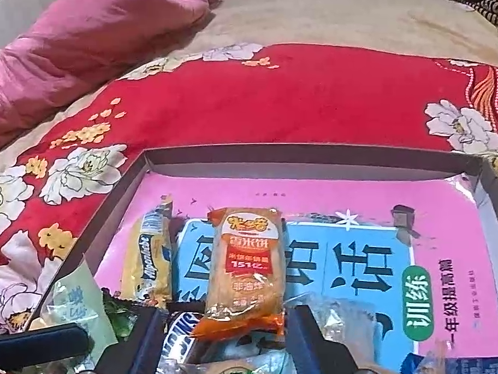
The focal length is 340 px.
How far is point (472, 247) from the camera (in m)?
0.182
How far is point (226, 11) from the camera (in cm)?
101.0
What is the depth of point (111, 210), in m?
0.266
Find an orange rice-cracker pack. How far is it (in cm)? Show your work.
Position in the image: (248, 263)
Opposite edges: (210, 272), (284, 276)
Size in pixels = sqrt((284 - 210)^2 + (276 - 272)^2) = 74 px
Real size: about 4.1 cm
Distance from the camera = focal length * real size / size in pixels = 340 * 4.1 / 74 = 18.8 cm
